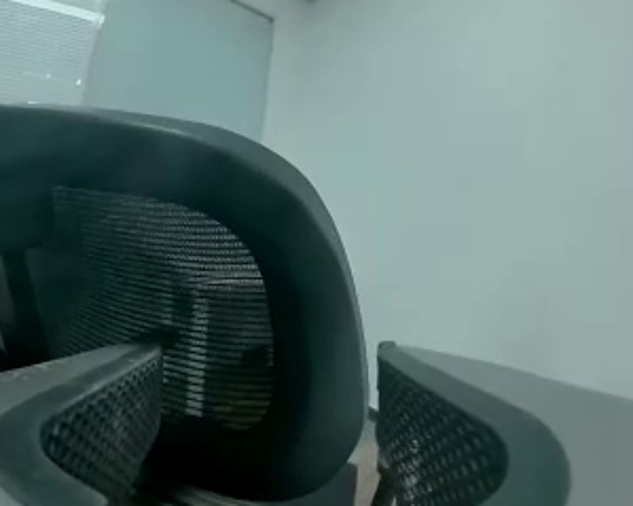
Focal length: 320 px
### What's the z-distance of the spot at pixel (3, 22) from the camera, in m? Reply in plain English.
Looks like 0.79 m.

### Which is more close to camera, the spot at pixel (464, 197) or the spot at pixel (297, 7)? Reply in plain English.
It looks like the spot at pixel (464, 197) is nearer.

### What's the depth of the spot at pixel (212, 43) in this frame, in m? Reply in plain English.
Depth: 1.55 m.

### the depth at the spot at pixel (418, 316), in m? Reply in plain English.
The camera is 1.50 m from the spot at pixel (418, 316).

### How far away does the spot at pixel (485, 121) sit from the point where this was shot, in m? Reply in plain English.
Roughly 1.24 m from the viewpoint.

